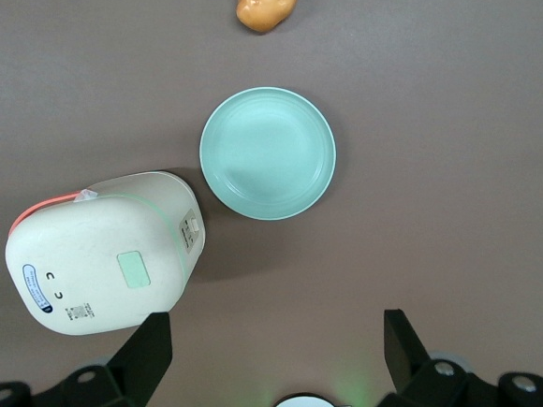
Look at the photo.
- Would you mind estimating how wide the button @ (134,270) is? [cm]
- approx. 2.7cm
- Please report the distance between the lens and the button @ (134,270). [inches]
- approx. 15.8in
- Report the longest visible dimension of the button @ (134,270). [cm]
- approx. 4.1cm
